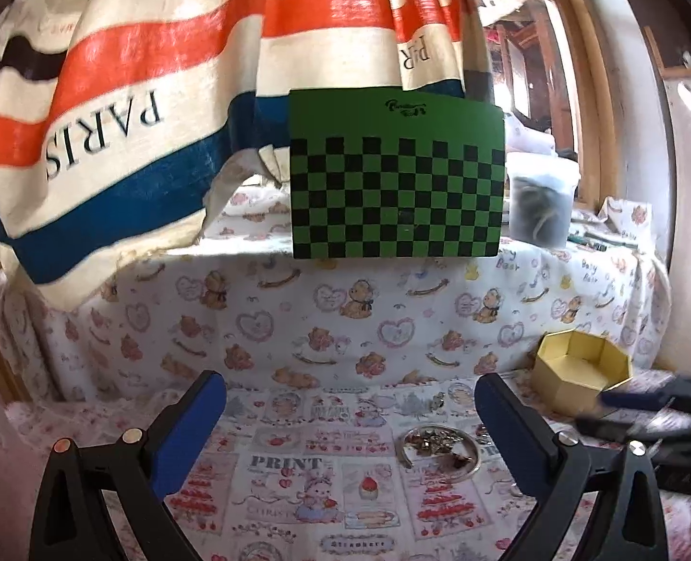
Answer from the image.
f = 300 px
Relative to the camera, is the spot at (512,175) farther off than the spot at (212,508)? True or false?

True

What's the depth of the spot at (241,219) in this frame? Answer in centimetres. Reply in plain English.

Around 34.4 centimetres.

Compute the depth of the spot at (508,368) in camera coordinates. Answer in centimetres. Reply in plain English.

It's about 30.1 centimetres away.

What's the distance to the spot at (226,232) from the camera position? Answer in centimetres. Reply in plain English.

33.8 centimetres from the camera.

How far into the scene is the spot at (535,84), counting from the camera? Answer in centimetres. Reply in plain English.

It's 71.0 centimetres away.

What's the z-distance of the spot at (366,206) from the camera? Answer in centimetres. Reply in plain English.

Maybe 21.6 centimetres.

